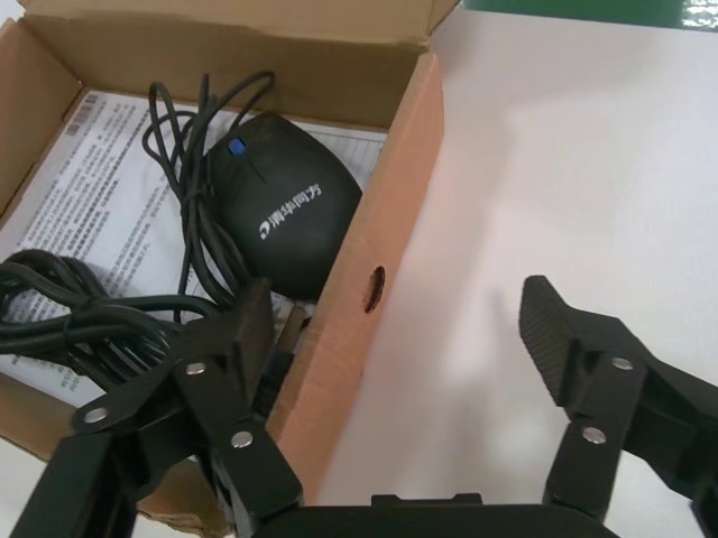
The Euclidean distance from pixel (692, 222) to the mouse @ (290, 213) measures sixteen centimetres.
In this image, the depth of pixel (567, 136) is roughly twenty-two centimetres.
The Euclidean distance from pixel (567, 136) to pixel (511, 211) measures five centimetres.
